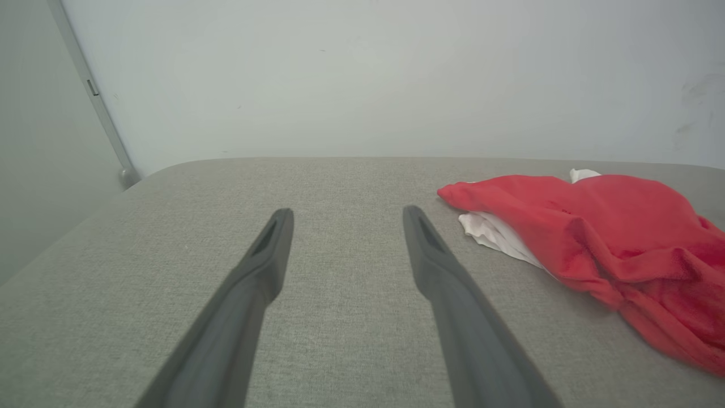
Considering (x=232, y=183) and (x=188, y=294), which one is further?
(x=232, y=183)

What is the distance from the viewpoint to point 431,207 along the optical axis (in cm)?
33.4

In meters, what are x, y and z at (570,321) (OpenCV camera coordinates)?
(0.164, 0.099, 0.209)

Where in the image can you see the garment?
(612, 238)

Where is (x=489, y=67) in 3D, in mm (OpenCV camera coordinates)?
(275, -271, 581)

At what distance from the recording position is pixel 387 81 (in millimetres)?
604

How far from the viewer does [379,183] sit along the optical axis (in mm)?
393

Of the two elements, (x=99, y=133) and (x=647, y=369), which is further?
(x=99, y=133)

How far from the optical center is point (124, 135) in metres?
0.69

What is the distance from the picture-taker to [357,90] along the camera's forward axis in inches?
24.25

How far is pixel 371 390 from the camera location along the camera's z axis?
0.576 ft

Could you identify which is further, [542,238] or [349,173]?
[349,173]

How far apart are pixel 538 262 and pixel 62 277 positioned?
0.46 meters

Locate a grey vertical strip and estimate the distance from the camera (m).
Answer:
(93, 96), 0.624 m

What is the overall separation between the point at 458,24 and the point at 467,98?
5.89 inches

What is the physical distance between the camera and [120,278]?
25.1 cm

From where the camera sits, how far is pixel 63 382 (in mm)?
177

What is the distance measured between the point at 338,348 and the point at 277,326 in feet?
0.17

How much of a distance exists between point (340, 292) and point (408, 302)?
0.187 ft
